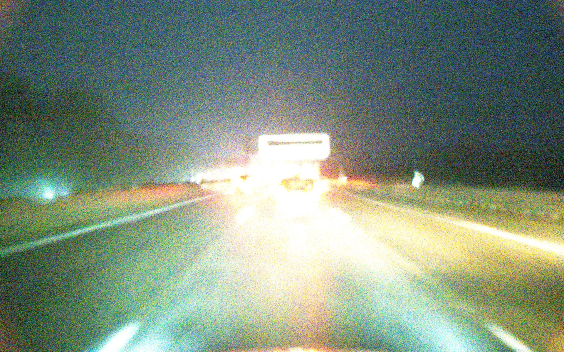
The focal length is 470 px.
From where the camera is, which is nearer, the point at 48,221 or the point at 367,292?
the point at 367,292

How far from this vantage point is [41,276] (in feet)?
23.4

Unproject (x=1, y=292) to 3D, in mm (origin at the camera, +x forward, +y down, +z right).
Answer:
(6127, 1464, -3689)

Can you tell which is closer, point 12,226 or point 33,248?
point 33,248

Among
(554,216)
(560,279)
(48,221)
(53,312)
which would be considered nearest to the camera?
(53,312)

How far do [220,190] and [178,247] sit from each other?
2271 cm

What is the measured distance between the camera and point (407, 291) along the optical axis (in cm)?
646

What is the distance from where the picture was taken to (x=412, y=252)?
32.0ft

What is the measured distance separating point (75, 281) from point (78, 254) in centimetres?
252

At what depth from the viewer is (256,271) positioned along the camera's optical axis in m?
7.54

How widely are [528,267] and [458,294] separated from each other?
2.66 meters

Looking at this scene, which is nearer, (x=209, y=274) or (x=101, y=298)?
(x=101, y=298)

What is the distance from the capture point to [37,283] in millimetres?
6719

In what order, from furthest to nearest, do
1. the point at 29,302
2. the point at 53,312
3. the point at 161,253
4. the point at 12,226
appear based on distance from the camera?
1. the point at 12,226
2. the point at 161,253
3. the point at 29,302
4. the point at 53,312

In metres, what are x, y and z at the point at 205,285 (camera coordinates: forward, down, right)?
(6.55, 1.49, -1.12)

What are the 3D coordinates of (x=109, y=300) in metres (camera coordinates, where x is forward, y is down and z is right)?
(5.80, 1.49, -2.17)

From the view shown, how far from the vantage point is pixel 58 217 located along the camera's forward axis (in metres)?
14.0

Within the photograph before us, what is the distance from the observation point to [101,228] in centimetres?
1380

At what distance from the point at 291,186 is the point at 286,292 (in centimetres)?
874

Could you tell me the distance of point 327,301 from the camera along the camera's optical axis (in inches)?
232

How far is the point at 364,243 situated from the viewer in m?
10.8

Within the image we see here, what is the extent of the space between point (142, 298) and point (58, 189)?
10.9 m

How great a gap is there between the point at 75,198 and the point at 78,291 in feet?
32.9
